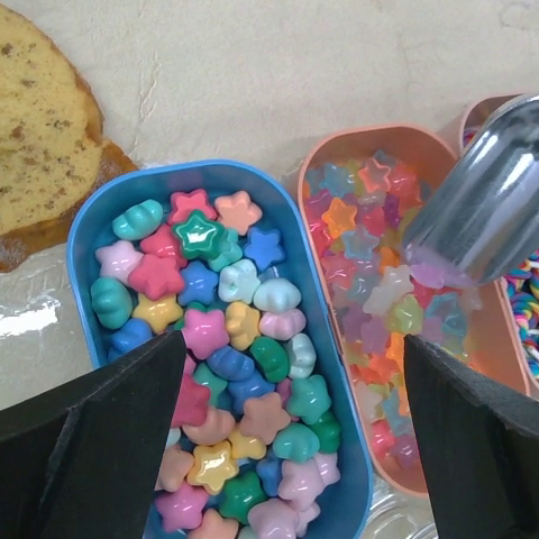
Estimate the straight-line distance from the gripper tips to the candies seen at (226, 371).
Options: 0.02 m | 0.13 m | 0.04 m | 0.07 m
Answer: 0.07 m
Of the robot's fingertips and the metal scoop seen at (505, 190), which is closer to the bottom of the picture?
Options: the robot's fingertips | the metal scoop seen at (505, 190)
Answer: the robot's fingertips
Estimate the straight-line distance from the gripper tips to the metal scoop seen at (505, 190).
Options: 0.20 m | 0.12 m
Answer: 0.12 m
